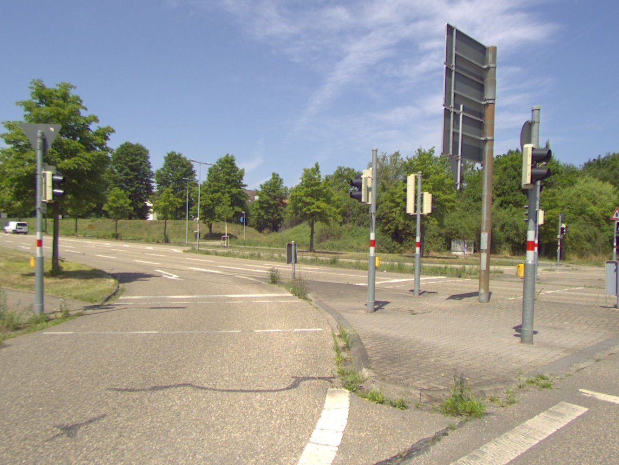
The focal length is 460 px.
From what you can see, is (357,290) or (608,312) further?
(357,290)

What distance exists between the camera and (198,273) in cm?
2077

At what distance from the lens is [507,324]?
8726 mm

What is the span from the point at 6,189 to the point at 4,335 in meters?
10.8

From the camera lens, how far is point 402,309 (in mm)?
10513

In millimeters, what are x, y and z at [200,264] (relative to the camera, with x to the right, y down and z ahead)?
(-6158, 1737, 25703)

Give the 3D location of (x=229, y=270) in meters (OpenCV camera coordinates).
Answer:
(-3.91, 1.79, 22.07)

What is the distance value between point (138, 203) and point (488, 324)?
7491 cm

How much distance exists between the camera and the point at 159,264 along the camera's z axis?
82.9 feet

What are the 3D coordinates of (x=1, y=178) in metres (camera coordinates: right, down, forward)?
(-11.09, -1.86, 16.04)

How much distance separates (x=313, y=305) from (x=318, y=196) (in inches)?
1234

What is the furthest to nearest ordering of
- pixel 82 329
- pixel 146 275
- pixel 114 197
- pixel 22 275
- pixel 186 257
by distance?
pixel 114 197
pixel 186 257
pixel 146 275
pixel 22 275
pixel 82 329

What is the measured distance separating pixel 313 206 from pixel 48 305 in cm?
3144

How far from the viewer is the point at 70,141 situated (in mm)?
15504

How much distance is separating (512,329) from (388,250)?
38565mm

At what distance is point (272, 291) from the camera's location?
47.0 feet

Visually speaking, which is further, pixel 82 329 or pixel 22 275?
pixel 22 275

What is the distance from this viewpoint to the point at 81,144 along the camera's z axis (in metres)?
16.8

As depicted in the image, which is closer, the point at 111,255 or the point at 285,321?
the point at 285,321

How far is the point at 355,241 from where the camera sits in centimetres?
4949

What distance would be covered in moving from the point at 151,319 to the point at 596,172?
68.1 metres

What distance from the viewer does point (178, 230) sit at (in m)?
67.0

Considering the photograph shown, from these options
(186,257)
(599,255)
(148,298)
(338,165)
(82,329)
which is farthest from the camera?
(338,165)
